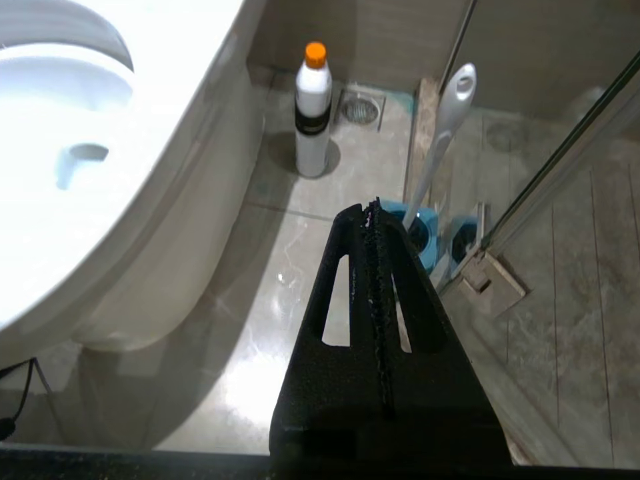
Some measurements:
Between the spot at pixel 231,334 and the spot at pixel 11,293, the more distant from the lens is the spot at pixel 231,334.
The distance between the lens and the spot at pixel 375,39 is 0.832 m.
The camera is separated from the spot at pixel 64,406 by 0.662 m.
The vector from the spot at pixel 114,219 to the spot at pixel 262,335 has a length of 0.409 m.
Measured point to point, the spot at pixel 11,293 and the spot at pixel 342,41 are 0.745 m apart.
